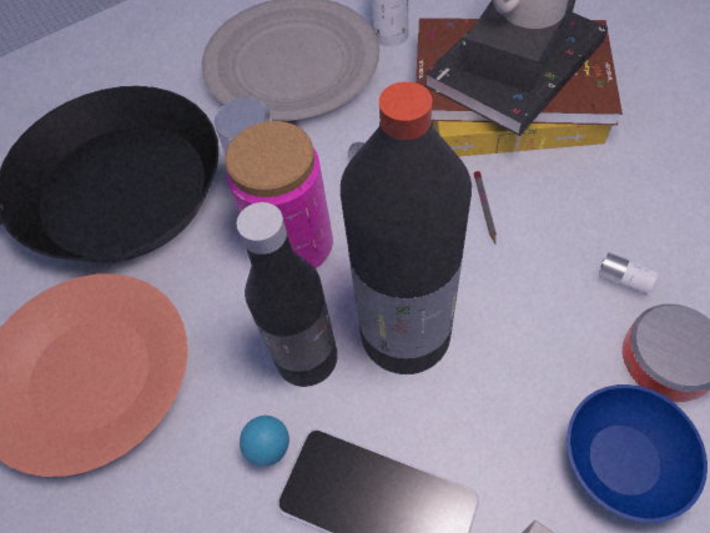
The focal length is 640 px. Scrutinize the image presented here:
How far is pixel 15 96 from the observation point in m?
0.83

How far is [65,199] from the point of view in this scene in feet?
2.40

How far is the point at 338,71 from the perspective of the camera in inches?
31.77

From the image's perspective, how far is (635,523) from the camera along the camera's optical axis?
523 millimetres

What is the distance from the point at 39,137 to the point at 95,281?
0.21 meters

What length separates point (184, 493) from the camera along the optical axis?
22.15 inches

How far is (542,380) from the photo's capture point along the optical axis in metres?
0.59

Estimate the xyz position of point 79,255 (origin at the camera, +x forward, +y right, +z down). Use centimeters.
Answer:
(69.0, -29.2, -1.2)

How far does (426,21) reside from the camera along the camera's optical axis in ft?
2.52

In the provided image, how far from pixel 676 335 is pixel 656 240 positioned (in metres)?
0.13

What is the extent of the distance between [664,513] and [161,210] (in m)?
0.57

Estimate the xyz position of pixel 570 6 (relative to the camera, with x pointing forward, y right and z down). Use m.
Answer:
(0.677, 0.233, -0.280)

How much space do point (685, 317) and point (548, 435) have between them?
0.543 feet

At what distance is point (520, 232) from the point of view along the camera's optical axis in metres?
0.67

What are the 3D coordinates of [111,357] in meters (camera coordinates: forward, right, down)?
(0.628, -0.235, 0.088)

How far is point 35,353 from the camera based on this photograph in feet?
2.08
